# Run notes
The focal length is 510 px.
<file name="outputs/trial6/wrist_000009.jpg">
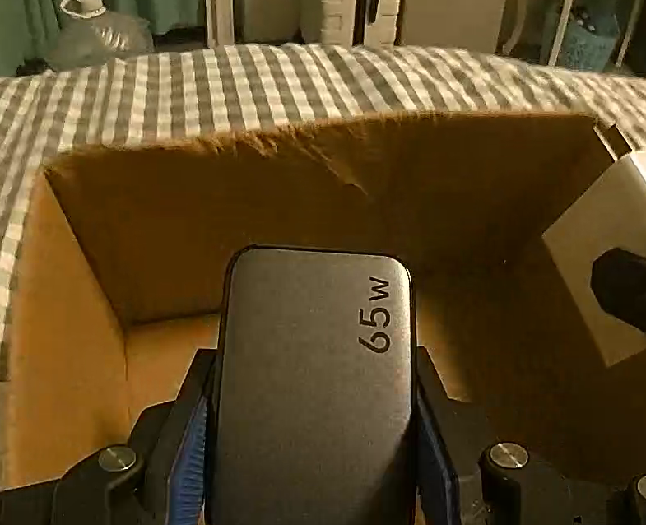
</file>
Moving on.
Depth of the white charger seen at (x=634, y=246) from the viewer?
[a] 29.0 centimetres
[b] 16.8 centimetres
[b]

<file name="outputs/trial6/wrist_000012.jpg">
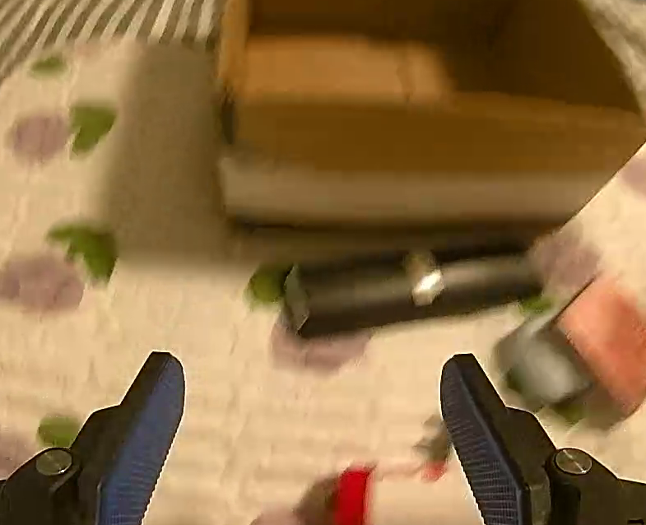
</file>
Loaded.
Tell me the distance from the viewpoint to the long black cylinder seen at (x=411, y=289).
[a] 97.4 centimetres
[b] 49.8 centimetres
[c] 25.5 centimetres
[c]

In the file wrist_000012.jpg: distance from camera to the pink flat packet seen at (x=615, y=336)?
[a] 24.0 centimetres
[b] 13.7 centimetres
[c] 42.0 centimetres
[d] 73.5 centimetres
[a]

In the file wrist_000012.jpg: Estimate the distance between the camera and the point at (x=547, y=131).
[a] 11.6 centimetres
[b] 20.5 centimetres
[b]

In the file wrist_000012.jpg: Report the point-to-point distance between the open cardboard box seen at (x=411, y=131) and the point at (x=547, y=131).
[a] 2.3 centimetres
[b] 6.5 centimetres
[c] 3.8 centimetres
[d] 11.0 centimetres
[b]

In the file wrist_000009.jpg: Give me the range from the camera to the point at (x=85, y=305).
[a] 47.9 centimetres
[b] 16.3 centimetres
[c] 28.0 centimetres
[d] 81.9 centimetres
[b]

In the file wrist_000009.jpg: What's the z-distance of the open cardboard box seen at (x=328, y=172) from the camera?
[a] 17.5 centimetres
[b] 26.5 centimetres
[a]

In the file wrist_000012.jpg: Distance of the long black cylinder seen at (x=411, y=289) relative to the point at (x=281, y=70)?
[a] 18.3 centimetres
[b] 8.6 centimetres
[a]

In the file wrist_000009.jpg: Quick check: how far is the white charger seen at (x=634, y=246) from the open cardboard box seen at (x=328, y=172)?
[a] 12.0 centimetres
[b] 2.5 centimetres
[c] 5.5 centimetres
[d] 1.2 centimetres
[a]

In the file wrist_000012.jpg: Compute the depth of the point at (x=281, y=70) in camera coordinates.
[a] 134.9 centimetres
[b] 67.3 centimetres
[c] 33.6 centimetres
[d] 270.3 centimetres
[c]

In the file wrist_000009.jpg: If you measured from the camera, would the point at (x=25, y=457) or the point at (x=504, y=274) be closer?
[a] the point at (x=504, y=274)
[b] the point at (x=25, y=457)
[b]

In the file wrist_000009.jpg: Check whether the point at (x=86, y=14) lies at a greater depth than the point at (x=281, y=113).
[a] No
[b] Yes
[b]

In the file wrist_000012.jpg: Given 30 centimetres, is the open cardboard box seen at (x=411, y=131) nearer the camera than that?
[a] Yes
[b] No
[a]

